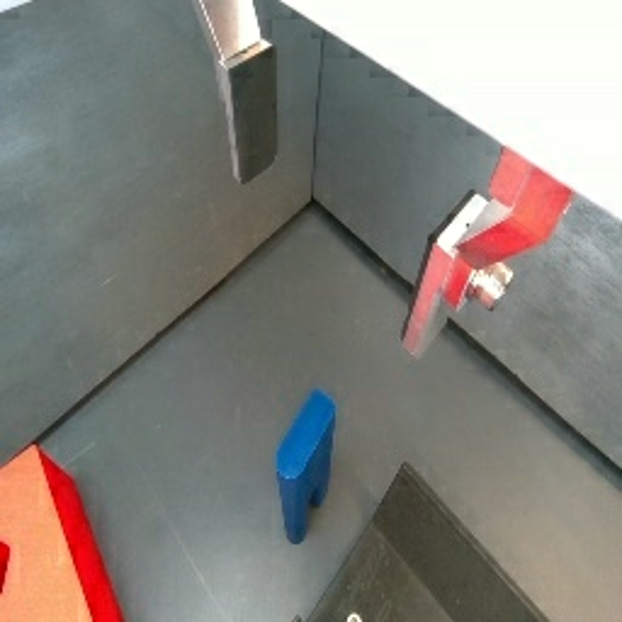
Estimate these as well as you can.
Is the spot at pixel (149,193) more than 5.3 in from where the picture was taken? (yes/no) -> yes
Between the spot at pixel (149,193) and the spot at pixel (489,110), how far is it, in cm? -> 30.6
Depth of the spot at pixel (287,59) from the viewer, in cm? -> 38.5
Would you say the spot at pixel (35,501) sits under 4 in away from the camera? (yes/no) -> no
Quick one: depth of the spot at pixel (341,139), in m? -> 0.394
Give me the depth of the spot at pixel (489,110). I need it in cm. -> 7.0
